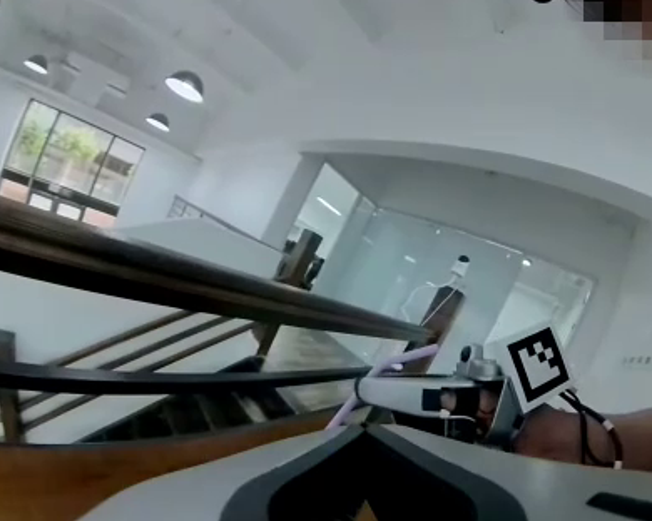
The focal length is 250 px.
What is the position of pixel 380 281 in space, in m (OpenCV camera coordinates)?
(0.862, 0.326, 3.960)

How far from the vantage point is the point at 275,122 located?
3.46 metres

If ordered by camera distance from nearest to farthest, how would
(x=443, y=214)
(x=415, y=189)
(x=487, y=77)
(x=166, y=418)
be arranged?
(x=487, y=77), (x=166, y=418), (x=443, y=214), (x=415, y=189)

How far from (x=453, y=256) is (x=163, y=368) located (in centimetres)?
360.9

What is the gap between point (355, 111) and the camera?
92.10 inches

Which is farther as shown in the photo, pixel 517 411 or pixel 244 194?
pixel 244 194

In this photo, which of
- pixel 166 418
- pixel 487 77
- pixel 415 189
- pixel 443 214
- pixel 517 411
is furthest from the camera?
pixel 415 189

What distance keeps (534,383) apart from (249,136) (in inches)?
178.36

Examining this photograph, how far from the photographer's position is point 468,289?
302.0 centimetres

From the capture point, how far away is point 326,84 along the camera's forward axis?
9.487ft

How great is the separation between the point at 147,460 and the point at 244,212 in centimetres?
372.0

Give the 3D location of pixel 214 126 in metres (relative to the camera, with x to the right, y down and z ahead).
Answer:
(-2.620, -3.166, 5.592)

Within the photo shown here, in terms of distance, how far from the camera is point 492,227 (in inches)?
114.66

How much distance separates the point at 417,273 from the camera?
3.59m

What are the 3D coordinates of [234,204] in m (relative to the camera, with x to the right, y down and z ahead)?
(-1.473, -0.919, 4.087)

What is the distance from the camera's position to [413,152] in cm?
187.5

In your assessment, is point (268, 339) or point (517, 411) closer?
point (517, 411)

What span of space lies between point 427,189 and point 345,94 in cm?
186.5

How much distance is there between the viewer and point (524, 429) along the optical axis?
0.483 ft

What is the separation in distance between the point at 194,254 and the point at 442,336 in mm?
1793

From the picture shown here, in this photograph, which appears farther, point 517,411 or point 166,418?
point 166,418

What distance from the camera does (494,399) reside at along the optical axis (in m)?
0.16

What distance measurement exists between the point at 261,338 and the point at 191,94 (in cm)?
314.7
